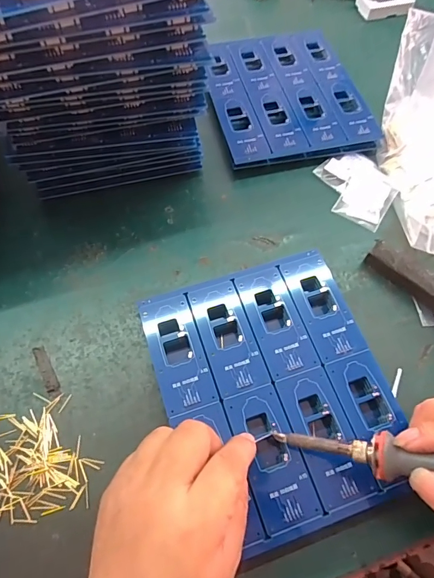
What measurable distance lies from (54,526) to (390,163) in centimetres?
43.4

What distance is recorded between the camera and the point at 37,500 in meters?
0.272

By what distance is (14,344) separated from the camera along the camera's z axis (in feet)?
1.043

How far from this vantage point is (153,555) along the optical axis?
0.194 meters

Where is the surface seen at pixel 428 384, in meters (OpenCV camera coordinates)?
(0.171, 0.077, 0.315)

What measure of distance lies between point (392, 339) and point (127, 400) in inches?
8.82

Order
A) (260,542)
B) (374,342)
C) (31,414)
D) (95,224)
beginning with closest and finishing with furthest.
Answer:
(260,542), (31,414), (374,342), (95,224)

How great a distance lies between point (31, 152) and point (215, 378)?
9.51 inches

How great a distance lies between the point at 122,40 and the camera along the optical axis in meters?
0.263

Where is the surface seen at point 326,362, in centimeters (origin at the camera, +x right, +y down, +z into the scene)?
(8.4, 5.7, 30.1)

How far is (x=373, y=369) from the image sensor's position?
29.9 centimetres

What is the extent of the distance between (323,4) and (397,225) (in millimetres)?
375

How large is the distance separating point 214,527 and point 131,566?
4.7 centimetres

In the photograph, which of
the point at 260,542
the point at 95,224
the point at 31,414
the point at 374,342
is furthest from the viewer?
the point at 95,224

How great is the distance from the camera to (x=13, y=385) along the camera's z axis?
30.5 centimetres

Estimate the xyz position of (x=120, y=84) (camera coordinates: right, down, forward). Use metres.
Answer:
(-0.071, -0.150, 0.287)

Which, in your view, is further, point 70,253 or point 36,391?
point 70,253

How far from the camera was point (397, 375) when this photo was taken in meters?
0.317

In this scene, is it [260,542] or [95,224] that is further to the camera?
[95,224]

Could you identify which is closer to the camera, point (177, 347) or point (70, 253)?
point (177, 347)

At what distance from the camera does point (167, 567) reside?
0.625 feet

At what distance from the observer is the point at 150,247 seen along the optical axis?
0.362m

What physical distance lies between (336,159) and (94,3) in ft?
0.872
